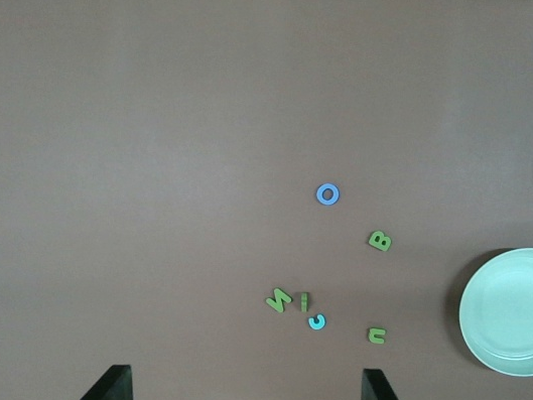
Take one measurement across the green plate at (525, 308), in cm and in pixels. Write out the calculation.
Actual span: about 19.6 cm
Edges: (525, 248), (525, 375)
Span in pixels = 375 - 248 = 127 px
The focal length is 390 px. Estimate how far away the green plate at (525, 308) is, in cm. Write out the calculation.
Depth = focal length * actual span / span in pixels = 390 * 19.6 / 127 = 60.2 cm
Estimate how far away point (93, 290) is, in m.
0.643
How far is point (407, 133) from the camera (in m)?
0.595
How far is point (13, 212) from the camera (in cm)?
63.8
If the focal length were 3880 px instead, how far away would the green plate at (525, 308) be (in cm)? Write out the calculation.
Depth = focal length * actual span / span in pixels = 3880 * 19.6 / 127 = 598.8 cm
